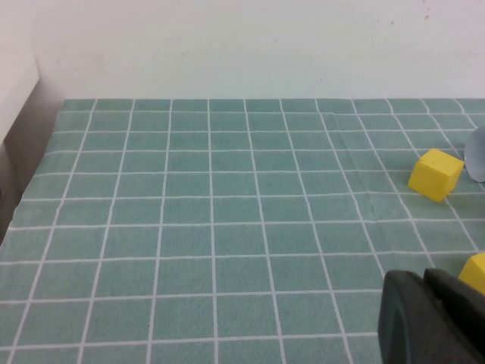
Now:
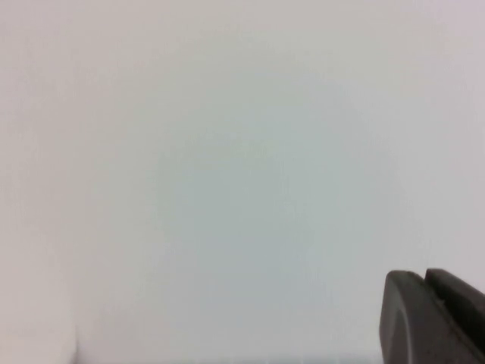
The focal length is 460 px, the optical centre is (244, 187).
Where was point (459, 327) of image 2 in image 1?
on the gripper
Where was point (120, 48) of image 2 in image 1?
out of view
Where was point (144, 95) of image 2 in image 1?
out of view
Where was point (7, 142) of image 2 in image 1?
out of view
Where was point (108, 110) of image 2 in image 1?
out of view
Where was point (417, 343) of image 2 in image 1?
on the gripper
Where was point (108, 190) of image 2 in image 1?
out of view
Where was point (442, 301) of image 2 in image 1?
on the gripper
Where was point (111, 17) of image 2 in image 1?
out of view
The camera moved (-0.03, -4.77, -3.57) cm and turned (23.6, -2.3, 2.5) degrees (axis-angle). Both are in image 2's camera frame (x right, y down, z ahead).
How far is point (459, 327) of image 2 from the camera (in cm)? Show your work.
Match in image 1: it moves with the camera, so can't triangulate
Estimated depth: about 8.8 cm
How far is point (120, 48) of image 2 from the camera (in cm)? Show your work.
Match in image 1: out of view, so can't triangulate
Estimated depth: about 33.2 cm
